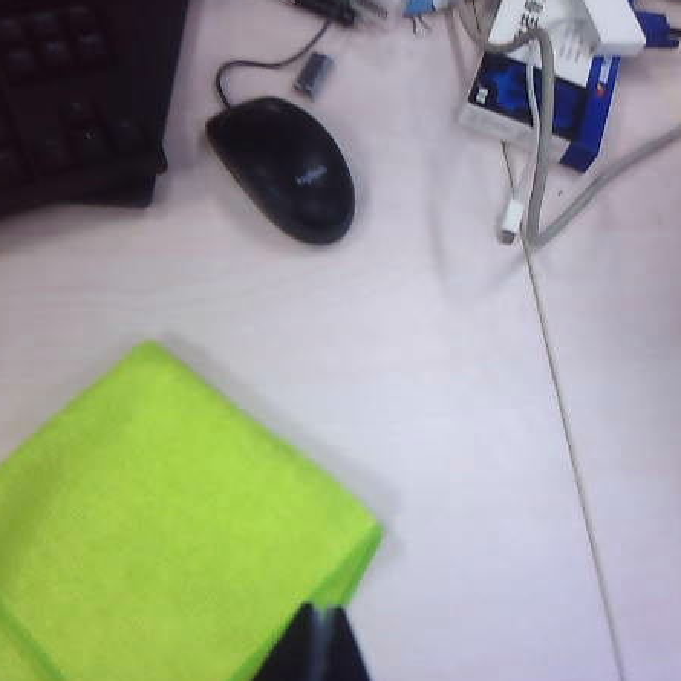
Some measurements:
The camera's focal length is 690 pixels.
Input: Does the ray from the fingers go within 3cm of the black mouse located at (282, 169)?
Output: No
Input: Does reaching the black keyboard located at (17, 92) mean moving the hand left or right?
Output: To center on the black keyboard located at (17, 92), the arm must translate left.
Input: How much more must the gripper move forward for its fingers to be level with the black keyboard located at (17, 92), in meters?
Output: The gripper's remaining advance to be level with the black keyboard located at (17, 92) is 0.324m.
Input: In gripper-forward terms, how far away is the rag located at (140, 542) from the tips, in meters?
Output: The forward distance from the fingertips along the gripper's axis to the rag located at (140, 542) is 0.170m.
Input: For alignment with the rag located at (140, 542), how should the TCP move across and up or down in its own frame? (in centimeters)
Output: The in-plane displacement from the gripper axis to the rag located at (140, 542) amounts to 10.7cm to the left and 16.0cm down.
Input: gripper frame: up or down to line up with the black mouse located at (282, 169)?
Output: In the gripper's frame, the vertical direction toward the black mouse located at (282, 169) is down.
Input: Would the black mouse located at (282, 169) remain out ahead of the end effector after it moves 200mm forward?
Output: Yes
